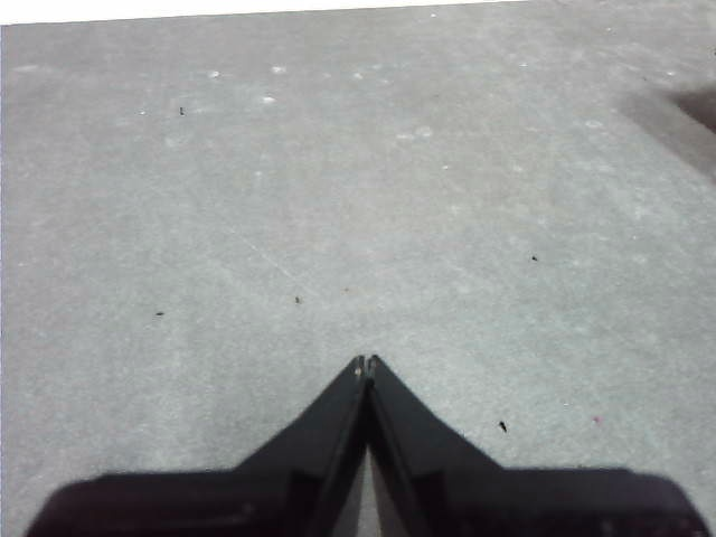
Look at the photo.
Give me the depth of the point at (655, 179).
15.0in

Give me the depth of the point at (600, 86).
19.9in

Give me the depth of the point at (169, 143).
15.9in

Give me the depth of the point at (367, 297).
11.1in

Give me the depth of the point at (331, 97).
18.7in

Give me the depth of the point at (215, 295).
11.1in

